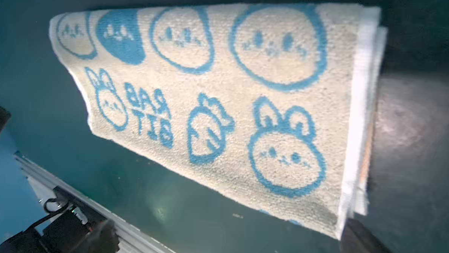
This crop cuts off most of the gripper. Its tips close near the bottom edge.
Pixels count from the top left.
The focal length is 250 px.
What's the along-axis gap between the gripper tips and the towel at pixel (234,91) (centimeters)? Roughly 7.3 cm ahead of the tips.
